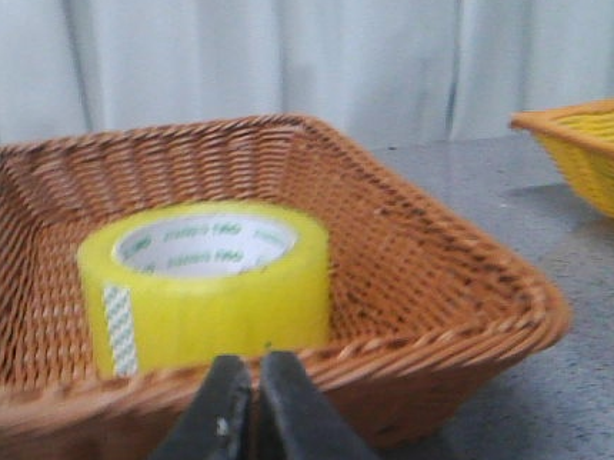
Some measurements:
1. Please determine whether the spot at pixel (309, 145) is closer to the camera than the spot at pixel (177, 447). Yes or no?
No
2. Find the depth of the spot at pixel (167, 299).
262 millimetres
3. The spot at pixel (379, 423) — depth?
251 millimetres
